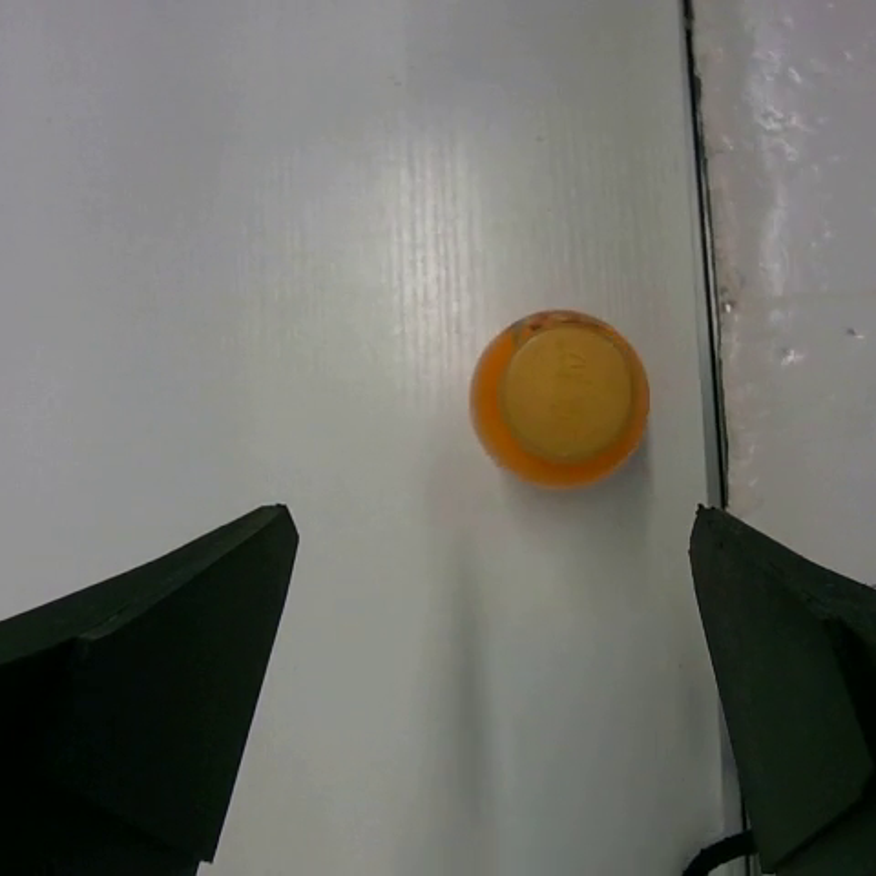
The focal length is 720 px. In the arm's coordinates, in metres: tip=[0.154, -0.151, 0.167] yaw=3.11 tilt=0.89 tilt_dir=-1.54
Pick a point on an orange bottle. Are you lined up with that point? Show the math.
Orange bottle: at (561, 395)
Going straight down, the gripper lands at: (529, 485)
Offset right in the image ~ 0.015 m
Offset up in the image ~ 0.030 m
Image right, in the arm's axes = (cos(yaw), sin(yaw)) = (cos(3.11), sin(3.11)) = (-1.000, 0.032)
Image up, in the arm's axes = (-sin(yaw), cos(yaw)) = (-0.032, -1.000)
Move = offset right * image right + offset up * image up = 0.015 * (-1.000, 0.032) + 0.030 * (-0.032, -1.000) = (-0.016, -0.030) m
New position = tip + move = (0.154, -0.151) + (-0.016, -0.030) = (0.138, -0.181) m
Length of the move = sqrt((-0.016)**2 + (-0.030)**2) = 0.034 m
Lined up (within 0.02 m)? 0.034 >= 0.02, so no
